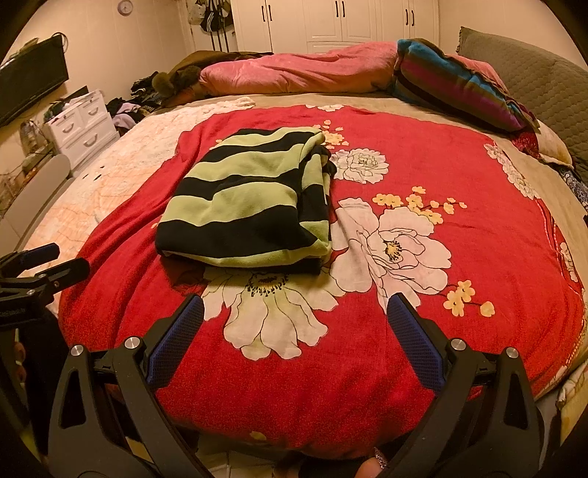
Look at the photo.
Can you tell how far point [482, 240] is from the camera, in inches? about 8.6 inches
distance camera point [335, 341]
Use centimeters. about 17.3 centimeters
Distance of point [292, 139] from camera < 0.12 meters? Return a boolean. false
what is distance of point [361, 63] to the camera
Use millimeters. about 648 millimeters
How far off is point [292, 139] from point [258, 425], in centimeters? about 31.6 centimeters
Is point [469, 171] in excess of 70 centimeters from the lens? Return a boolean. false
